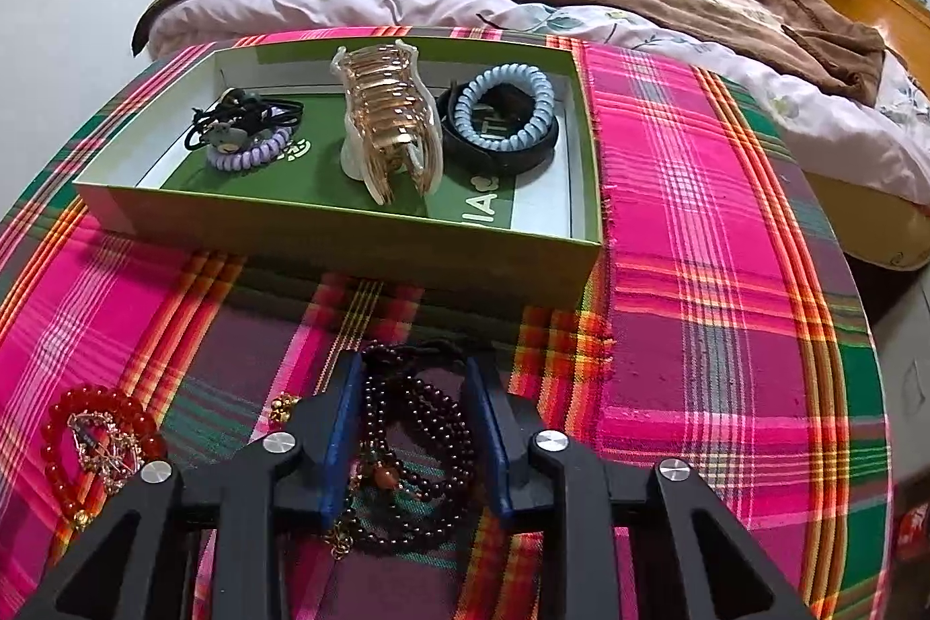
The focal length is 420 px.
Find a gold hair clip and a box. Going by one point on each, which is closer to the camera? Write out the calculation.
Gold hair clip: pixel (393, 122), depth ≈ 14.4 cm
Box: pixel (523, 241), depth ≈ 11.7 cm
Depths: 11.7 < 14.4
Closer: box
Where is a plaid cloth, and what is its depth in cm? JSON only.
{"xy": [717, 343], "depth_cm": 12.3}
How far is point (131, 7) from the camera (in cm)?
100.7
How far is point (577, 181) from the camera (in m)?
0.160
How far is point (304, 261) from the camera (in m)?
0.156
